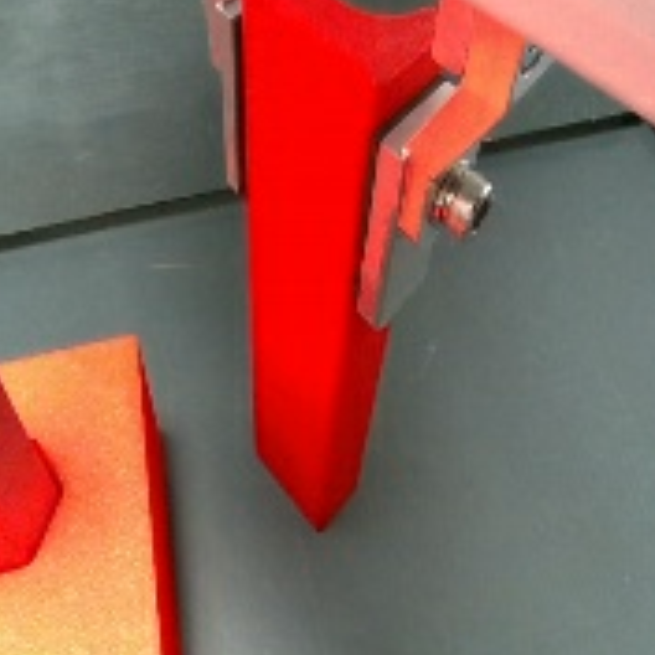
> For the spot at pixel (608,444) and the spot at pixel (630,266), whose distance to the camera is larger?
the spot at pixel (630,266)
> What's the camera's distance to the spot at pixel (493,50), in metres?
0.089 m
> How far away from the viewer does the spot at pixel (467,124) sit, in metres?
0.101 m
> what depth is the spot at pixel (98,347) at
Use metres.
0.195 m
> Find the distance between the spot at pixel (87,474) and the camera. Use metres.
0.172 m
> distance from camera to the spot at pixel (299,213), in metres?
0.143 m
